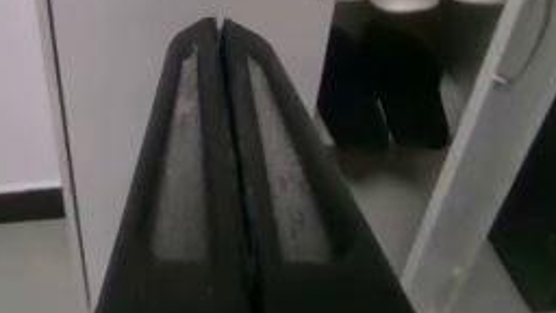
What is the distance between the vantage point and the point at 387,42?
97.6 centimetres

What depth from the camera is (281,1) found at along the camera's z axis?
616 mm

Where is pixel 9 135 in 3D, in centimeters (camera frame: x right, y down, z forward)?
(-40.1, -2.9, 102.5)

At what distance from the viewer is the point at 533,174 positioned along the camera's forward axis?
1.099 m

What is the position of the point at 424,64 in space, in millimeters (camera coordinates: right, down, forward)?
(185, -121, 956)

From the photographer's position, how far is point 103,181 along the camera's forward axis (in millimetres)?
720

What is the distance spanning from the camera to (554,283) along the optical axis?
1.101 m

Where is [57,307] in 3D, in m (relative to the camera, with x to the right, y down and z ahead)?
(-0.336, 0.229, 1.075)

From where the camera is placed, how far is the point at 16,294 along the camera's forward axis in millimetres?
1075

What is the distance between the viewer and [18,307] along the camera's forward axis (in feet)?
3.492

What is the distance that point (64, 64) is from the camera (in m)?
0.592

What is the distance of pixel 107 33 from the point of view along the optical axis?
0.585m

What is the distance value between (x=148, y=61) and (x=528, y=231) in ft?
2.363
